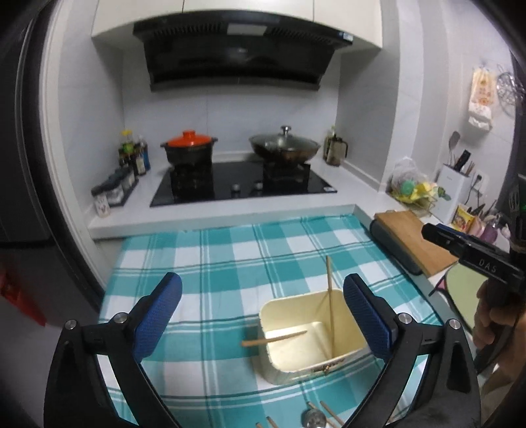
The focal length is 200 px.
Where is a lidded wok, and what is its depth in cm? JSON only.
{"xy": [284, 145], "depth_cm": 78.2}
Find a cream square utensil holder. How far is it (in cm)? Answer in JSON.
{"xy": [312, 356], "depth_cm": 32.5}
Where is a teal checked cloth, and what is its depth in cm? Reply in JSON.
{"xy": [230, 263], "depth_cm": 53.5}
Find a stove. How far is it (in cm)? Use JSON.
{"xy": [240, 184], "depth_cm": 81.4}
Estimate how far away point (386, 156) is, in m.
0.777
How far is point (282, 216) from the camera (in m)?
0.693
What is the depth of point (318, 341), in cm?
35.1
